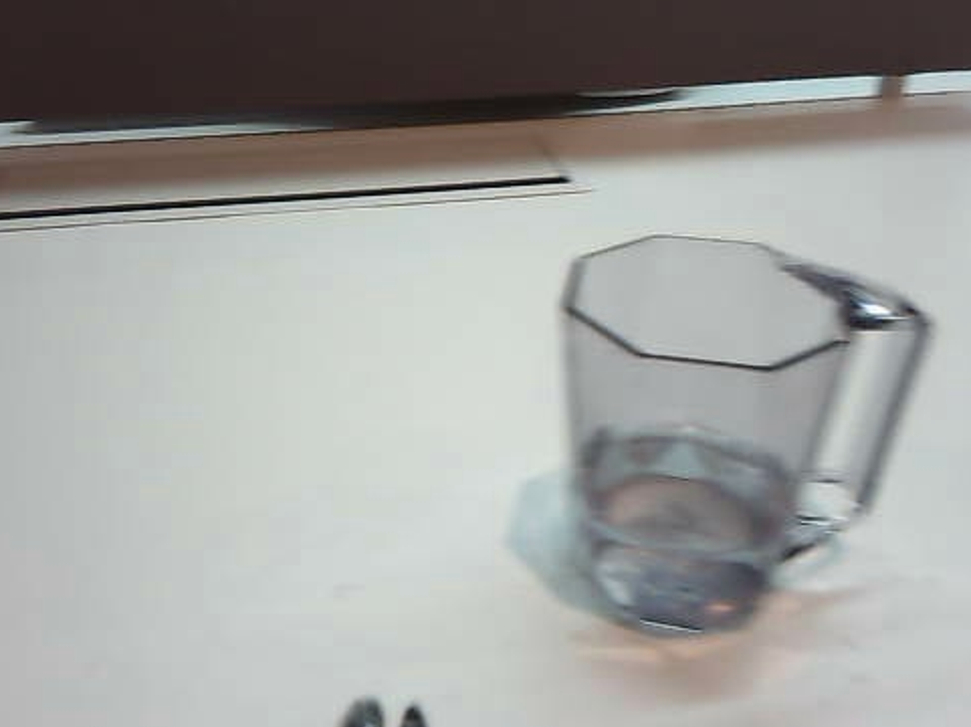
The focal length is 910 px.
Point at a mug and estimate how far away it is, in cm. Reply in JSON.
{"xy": [737, 372], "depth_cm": 22.6}
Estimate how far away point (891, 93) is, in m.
0.778
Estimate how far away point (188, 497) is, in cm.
34.5
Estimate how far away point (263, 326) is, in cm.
45.4
